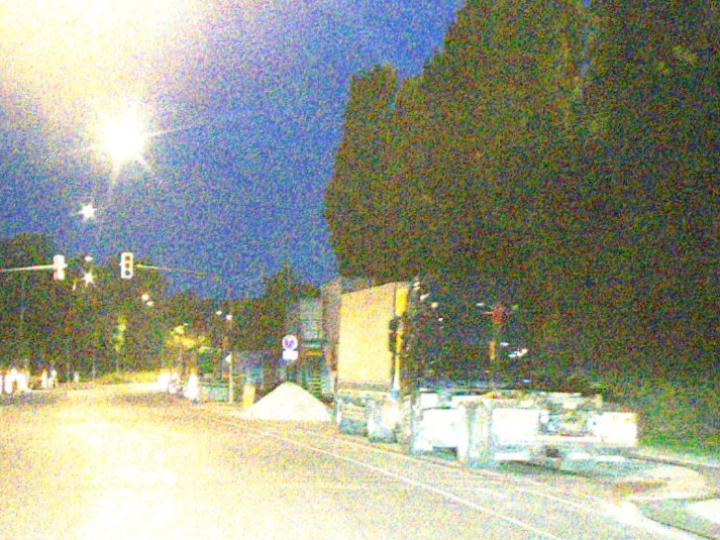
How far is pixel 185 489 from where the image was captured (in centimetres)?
2415

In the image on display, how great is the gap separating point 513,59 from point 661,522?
31.8 metres

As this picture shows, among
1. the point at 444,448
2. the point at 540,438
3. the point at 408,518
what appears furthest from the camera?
the point at 444,448

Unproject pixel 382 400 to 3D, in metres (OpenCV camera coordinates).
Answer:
(0.53, 2.96, 38.61)

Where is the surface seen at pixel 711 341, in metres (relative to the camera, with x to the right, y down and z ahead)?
(7.75, 1.52, 35.84)

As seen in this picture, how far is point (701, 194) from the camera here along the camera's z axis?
1565 inches

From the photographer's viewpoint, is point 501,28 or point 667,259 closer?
point 667,259

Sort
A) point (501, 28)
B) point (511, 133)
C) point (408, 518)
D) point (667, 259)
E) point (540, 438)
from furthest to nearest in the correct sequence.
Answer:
point (501, 28) → point (511, 133) → point (667, 259) → point (540, 438) → point (408, 518)

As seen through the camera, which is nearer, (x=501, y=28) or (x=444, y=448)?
(x=444, y=448)

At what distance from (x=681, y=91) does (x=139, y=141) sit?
15.5 meters

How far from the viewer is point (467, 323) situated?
34228 mm

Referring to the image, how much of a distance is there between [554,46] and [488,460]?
22644 mm

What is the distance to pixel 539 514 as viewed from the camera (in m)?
20.2

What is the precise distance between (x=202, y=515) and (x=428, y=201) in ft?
152

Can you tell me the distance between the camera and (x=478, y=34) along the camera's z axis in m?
58.8

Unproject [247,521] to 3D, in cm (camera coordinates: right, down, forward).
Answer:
(-128, 272, 1839)

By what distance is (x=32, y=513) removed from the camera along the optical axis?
67.4ft

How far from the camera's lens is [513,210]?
4969cm

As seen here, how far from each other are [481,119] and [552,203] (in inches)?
151

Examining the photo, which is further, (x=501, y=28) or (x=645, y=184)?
(x=501, y=28)

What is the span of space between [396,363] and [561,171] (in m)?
13.4

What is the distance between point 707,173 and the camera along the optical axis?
137 ft

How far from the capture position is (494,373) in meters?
32.4
